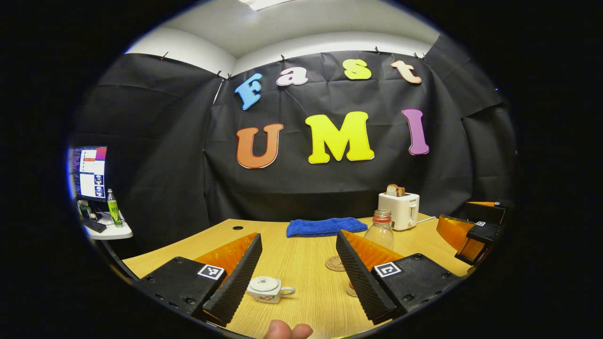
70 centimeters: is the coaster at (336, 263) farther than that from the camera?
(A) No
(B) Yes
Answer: (A) No
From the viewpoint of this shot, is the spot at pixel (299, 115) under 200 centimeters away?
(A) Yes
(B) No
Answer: (A) Yes
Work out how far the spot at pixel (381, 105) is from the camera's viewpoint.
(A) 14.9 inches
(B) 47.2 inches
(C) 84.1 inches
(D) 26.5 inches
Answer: (D) 26.5 inches
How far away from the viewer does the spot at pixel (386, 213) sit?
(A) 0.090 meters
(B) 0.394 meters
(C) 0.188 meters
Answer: (C) 0.188 meters
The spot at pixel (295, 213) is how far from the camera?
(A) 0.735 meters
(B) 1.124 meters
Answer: (A) 0.735 meters
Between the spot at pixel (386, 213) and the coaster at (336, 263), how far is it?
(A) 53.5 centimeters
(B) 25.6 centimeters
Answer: (B) 25.6 centimeters
